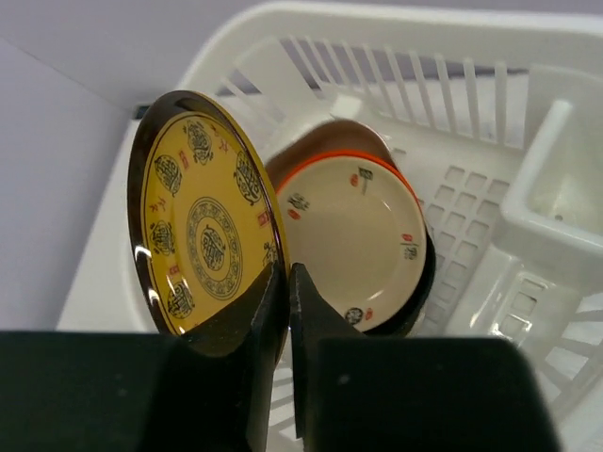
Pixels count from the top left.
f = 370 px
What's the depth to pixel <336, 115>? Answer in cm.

40 cm

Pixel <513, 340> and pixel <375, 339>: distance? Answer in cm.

33 cm

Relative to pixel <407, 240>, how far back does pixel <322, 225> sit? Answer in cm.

5 cm

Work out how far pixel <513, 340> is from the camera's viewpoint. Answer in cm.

31 cm

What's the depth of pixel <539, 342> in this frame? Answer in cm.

30 cm

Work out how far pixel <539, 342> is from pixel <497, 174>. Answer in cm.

15 cm

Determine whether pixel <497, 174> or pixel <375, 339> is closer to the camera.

pixel <375, 339>

